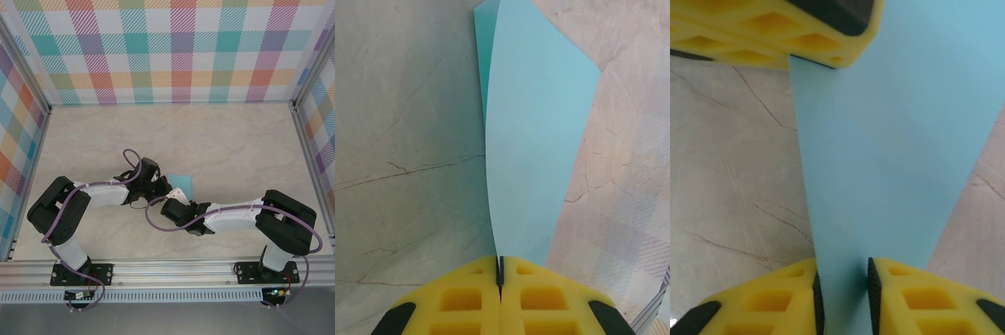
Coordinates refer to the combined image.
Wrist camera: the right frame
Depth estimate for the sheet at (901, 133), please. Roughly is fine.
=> Roughly 4 inches
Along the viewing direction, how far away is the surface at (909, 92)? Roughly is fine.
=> Roughly 4 inches
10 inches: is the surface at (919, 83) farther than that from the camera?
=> No
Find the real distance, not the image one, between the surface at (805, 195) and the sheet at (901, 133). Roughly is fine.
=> Roughly 2 inches
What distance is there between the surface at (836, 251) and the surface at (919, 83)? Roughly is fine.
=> Roughly 3 inches
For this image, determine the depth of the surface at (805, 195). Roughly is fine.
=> Roughly 4 inches
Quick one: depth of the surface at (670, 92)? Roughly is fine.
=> Roughly 4 inches
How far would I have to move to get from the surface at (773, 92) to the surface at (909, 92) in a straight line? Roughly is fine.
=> Roughly 2 inches
